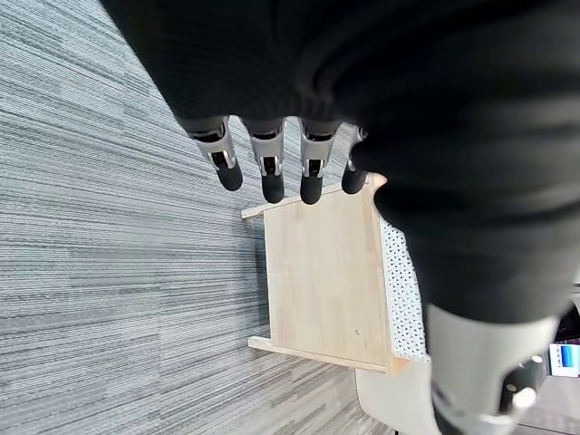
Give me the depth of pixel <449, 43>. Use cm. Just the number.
4.0
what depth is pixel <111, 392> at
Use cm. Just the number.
54.6
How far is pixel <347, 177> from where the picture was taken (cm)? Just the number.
14.6
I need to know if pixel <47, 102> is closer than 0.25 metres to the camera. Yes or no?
No.
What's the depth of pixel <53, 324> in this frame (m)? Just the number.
0.489
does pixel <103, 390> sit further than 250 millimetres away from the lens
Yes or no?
Yes.
